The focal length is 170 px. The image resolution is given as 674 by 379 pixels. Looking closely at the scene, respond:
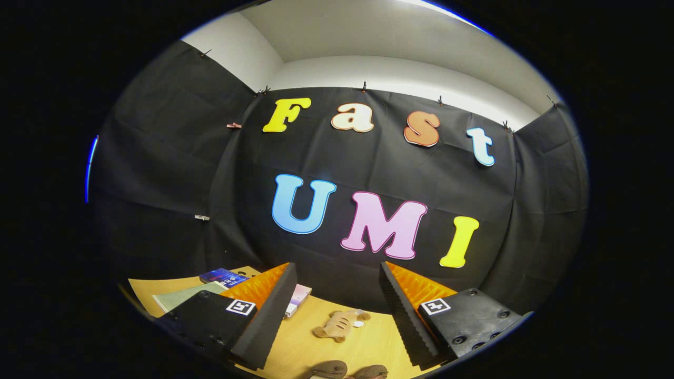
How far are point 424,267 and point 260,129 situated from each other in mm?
1346

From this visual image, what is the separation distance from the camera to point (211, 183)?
0.92m

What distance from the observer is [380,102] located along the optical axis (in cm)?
86.0

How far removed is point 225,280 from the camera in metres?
0.50

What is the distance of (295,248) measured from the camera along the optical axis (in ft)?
2.68

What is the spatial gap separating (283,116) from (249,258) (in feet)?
3.49

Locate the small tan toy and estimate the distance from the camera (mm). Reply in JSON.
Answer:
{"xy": [337, 325], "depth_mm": 419}

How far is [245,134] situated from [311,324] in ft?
4.33

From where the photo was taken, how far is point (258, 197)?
0.91m

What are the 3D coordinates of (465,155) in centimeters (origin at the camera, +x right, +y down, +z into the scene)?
(65.7, -25.3, 73.0)

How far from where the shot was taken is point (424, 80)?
0.83 metres

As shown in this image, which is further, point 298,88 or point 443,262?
point 298,88

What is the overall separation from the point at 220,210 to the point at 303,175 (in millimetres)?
632

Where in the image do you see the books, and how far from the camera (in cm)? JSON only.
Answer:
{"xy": [217, 288], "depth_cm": 36.9}

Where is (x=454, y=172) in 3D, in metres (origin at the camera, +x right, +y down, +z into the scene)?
(0.563, -0.138, 0.733)

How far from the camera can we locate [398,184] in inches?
30.58

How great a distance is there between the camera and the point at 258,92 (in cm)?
109.8

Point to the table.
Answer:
(316, 342)

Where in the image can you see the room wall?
(400, 68)

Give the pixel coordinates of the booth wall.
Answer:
[174, 173]

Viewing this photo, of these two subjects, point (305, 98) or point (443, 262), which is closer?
point (443, 262)

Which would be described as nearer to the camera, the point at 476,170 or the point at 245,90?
the point at 476,170
